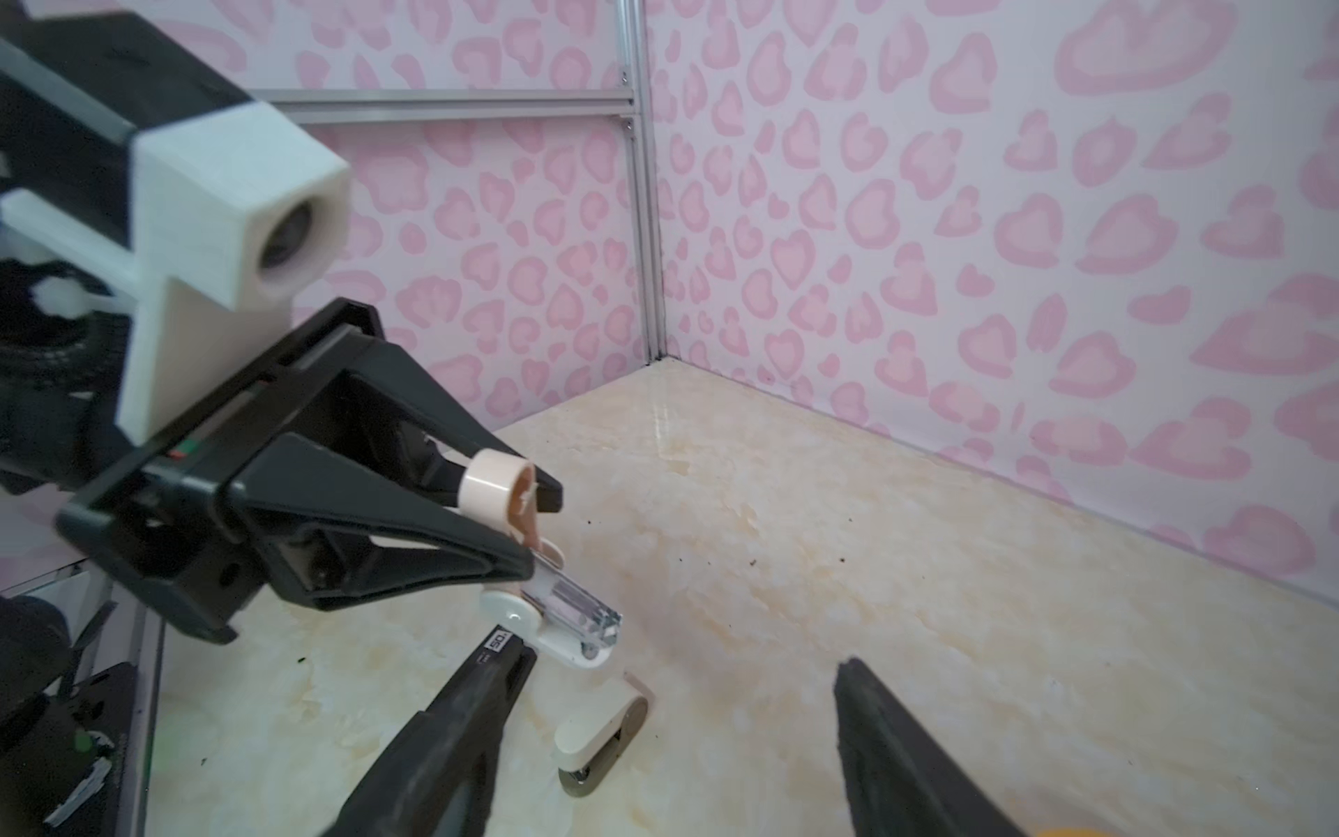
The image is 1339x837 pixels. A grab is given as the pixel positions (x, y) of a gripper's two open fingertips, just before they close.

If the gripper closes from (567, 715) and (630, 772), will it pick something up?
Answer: Yes

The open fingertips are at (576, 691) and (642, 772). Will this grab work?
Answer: Yes

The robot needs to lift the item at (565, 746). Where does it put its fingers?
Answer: [[563, 818], [642, 680]]

